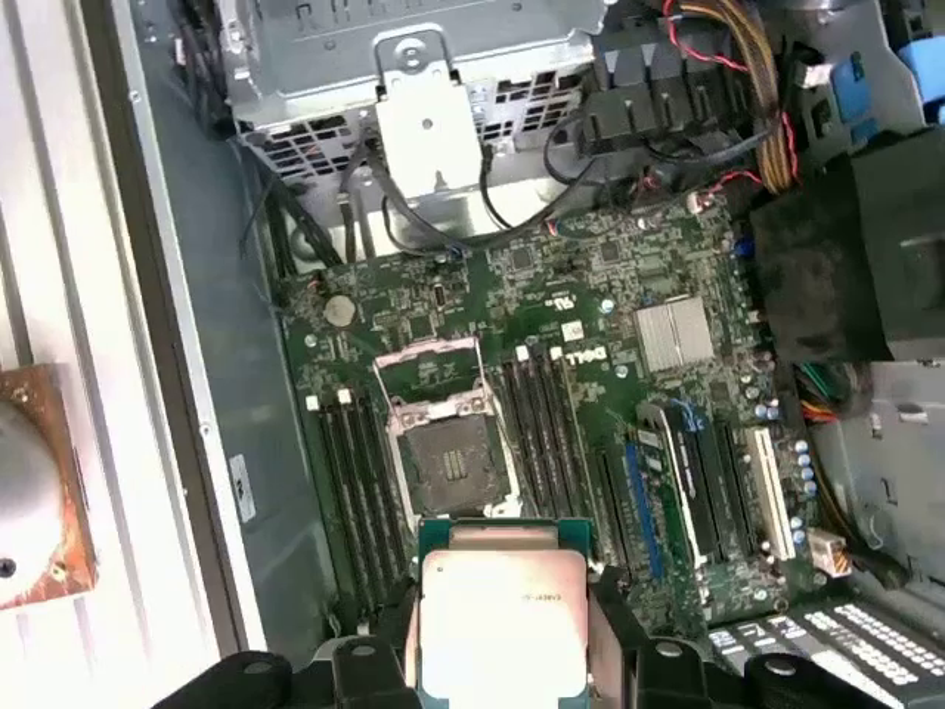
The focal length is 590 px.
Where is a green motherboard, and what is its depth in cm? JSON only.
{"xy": [576, 370], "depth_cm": 38.7}
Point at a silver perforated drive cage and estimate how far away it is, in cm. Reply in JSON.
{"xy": [313, 65], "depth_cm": 30.5}
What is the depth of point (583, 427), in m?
0.39
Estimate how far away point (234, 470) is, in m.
0.26
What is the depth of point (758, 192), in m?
0.36
